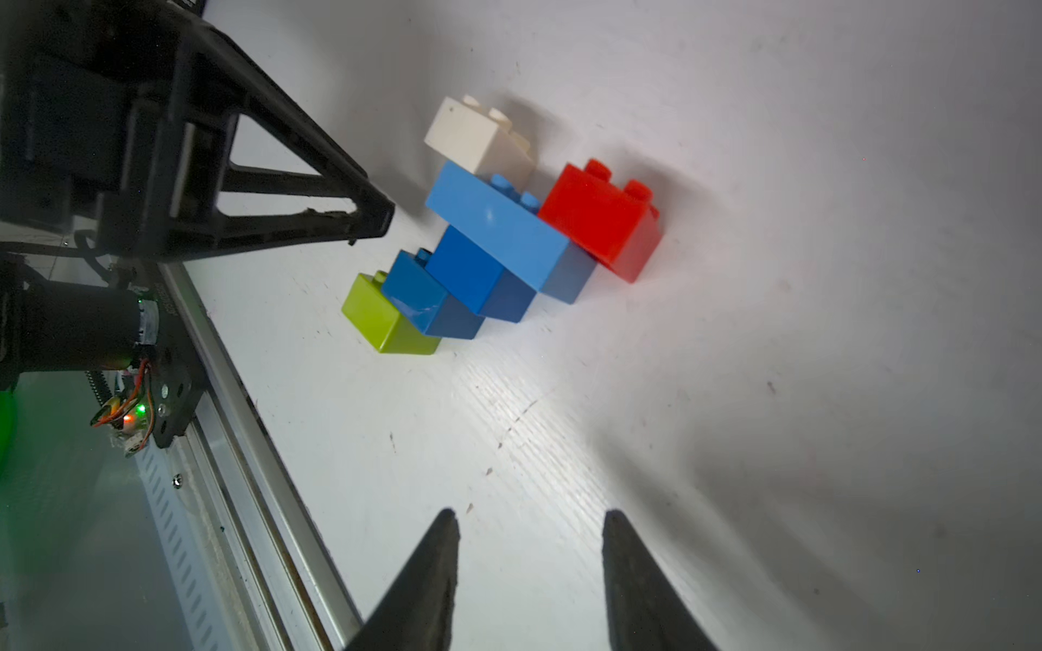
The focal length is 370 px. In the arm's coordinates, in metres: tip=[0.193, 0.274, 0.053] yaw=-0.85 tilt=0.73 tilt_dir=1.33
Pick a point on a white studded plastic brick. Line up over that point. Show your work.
White studded plastic brick: at (472, 136)
Going straight down, the gripper lands at: (582, 481)
Gap right in the image ~ -0.029 m
Gap up in the image ~ 0.119 m
Image right, in the arm's axes = (cos(yaw), sin(yaw)) = (cos(-0.85), sin(-0.85)) = (0.660, -0.751)
Image up, in the arm's axes = (-sin(yaw), cos(yaw)) = (0.751, 0.660)
Move = gap right * image right + gap up * image up = -0.029 * (0.660, -0.751) + 0.119 * (0.751, 0.660) = (0.070, 0.100) m
New position = tip + move = (0.193, 0.274) + (0.070, 0.100) = (0.263, 0.374) m
Distance to move = sqrt(0.070**2 + 0.100**2) = 0.122 m
Lined up to begin with (within 0.02 m)? 0.122 >= 0.02, so no
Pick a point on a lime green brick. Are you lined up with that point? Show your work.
Lime green brick: at (377, 319)
Going straight down, the gripper lands at: (582, 481)
Gap right in the image ~ -0.080 m
Gap up in the image ~ 0.058 m
Image right, in the arm's axes = (cos(yaw), sin(yaw)) = (cos(-0.85), sin(-0.85)) = (0.660, -0.751)
Image up, in the arm's axes = (-sin(yaw), cos(yaw)) = (0.751, 0.660)
Move = gap right * image right + gap up * image up = -0.080 * (0.660, -0.751) + 0.058 * (0.751, 0.660) = (-0.009, 0.098) m
New position = tip + move = (0.193, 0.274) + (-0.009, 0.098) = (0.184, 0.372) m
Distance to move = sqrt((-0.009)**2 + 0.098**2) = 0.098 m
Lined up (within 0.02 m)? 0.098 >= 0.02, so no
